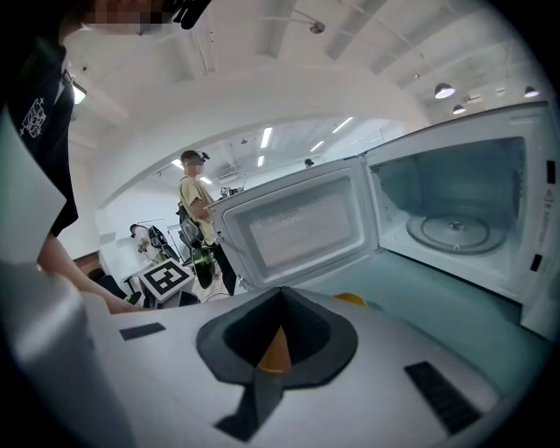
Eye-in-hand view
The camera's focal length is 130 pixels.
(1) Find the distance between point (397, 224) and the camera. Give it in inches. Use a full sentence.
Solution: The distance between the lens and point (397, 224) is 11.4 inches.
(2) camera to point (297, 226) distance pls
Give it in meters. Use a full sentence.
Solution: Point (297, 226) is at a depth of 0.282 meters.
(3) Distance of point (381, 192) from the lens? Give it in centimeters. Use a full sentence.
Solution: Seen from the camera, point (381, 192) lies at a depth of 27.0 centimeters.
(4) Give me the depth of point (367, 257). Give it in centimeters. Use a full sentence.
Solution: The camera sees point (367, 257) at a depth of 29.9 centimeters.
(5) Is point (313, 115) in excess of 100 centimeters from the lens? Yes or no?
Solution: yes
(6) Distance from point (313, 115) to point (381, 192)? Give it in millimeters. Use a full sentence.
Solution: Taking depth into account, point (381, 192) and point (313, 115) are 2685 millimeters apart.
